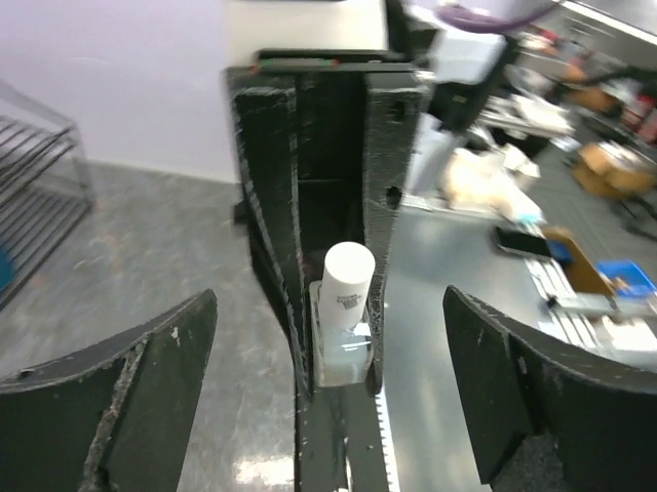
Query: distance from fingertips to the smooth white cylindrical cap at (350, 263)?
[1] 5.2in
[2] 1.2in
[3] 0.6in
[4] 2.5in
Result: 2
